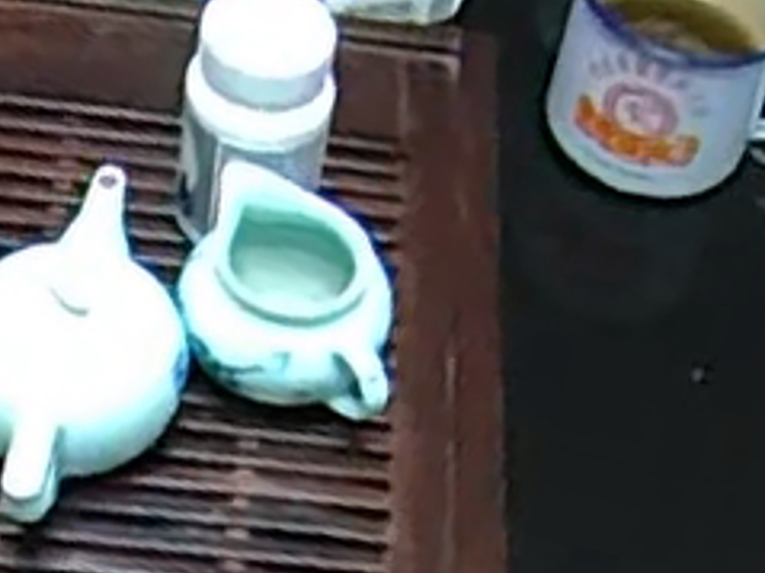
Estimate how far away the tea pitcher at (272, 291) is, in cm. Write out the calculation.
Edges: (267, 169), (267, 405)
Physical size: about 9.2 cm
Apparent size = 405 - 169 = 236 px
Focal length: about 1910 px
Distance from the camera = focal length * physical size / apparent size = 1910 * 9.2 / 236 = 74.5 cm
